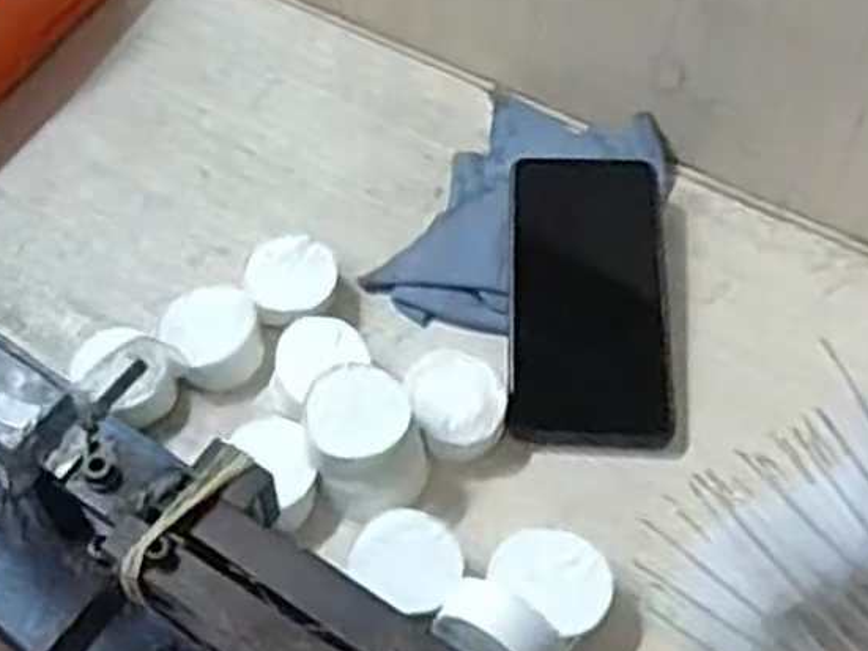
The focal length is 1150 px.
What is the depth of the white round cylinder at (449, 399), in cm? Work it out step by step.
Edge pixels: (454, 349), (454, 463)
Actual size ~ 5.4 cm
Size in the image = 463 - 349 = 114 px
Depth = focal length * actual size / size in the image = 1150 * 5.4 / 114 = 54.5 cm
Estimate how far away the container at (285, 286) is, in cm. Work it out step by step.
Edge pixels: (242, 280), (339, 280)
Actual size ~ 5.0 cm
Size in the image = 339 - 242 = 97 px
Depth = focal length * actual size / size in the image = 1150 * 5.0 / 97 = 59.3 cm
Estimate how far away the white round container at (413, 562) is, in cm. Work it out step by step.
Edge pixels: (362, 527), (455, 589)
Actual size ~ 4.9 cm
Size in the image = sqrt((455 - 362)**2 + (589 - 527)**2) = 112 px
Depth = focal length * actual size / size in the image = 1150 * 4.9 / 112 = 50.3 cm
